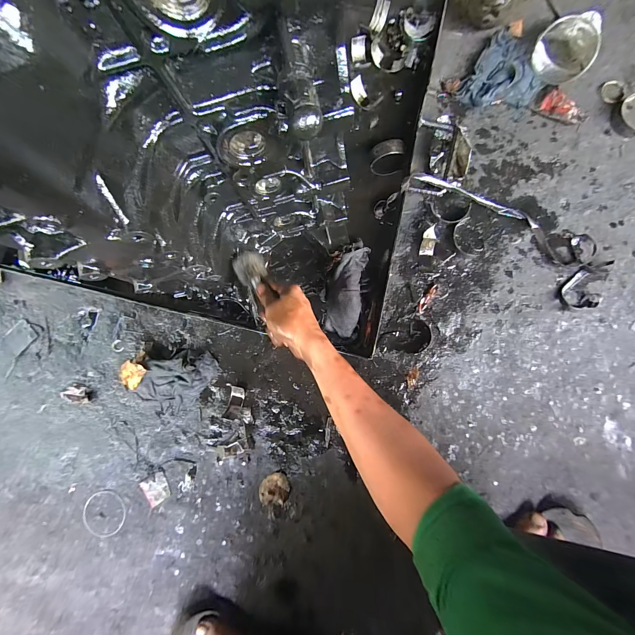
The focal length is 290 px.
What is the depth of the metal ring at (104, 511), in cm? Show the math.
Endpoints: (104, 488), (104, 539)
Physical size ≈ 9.0 cm
Size in the image = 539 - 488 = 51 px
Distance from the camera = focal length × physical size / size in the image = 290 × 9.0 / 51 = 51.2 cm
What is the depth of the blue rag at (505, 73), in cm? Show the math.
Endpoints: (459, 85), (545, 84)
Physical size ≈ 15.8 cm
Size in the image = √((545 - 459)² + (85 - 84)²) = 86 px
Distance from the camera = focal length × physical size / size in the image = 290 × 15.8 / 86 = 53.3 cm
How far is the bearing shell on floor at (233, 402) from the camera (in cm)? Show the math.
Endpoints: (240, 386), (230, 419)
Physical size ≈ 6.1 cm
Size in the image = √((240 - 230)² + (419 - 386)²) = 34 px
Distance from the camera = focal length × physical size / size in the image = 290 × 6.1 / 34 = 52.0 cm
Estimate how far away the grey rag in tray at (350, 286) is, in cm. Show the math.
Endpoints: (355, 244), (340, 338)
Physical size ≈ 16.2 cm
Size in the image = √((355 - 340)² + (338 - 244)²) = 95 px
Distance from the camera = focal length × physical size / size in the image = 290 × 16.2 / 95 = 49.5 cm
